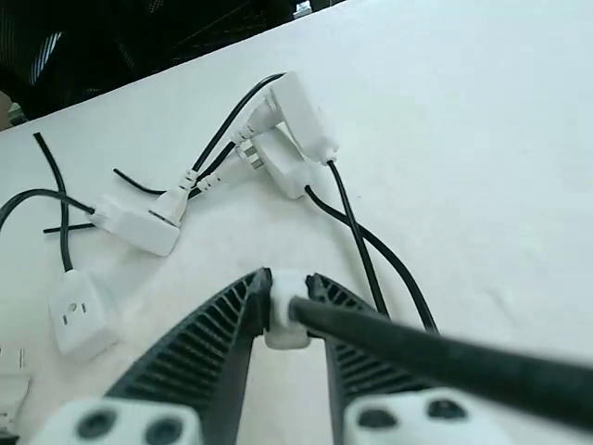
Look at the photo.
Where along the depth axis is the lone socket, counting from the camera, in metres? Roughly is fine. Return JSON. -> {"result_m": 0.23}
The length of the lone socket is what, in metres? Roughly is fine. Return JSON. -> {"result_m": 0.05}
